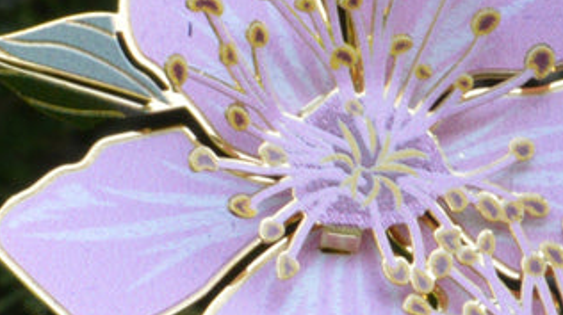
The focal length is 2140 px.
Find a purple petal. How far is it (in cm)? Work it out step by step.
Position in the image: (122, 232)
Edges: (0, 257), (246, 189)
Apparent size = √((246 - 0)² + (257 - 189)²) = 255 px
True size ≈ 2.2 cm
Depth = focal length × true size / apparent size = 2140 × 2.2 / 255 = 18.5 cm
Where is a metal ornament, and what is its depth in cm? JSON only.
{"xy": [385, 260], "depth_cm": 18.3}
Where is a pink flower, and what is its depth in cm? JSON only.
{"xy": [334, 134], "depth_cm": 18.4}
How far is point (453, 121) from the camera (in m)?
0.19
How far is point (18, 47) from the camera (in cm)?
17.7
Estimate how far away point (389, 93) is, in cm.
18.6
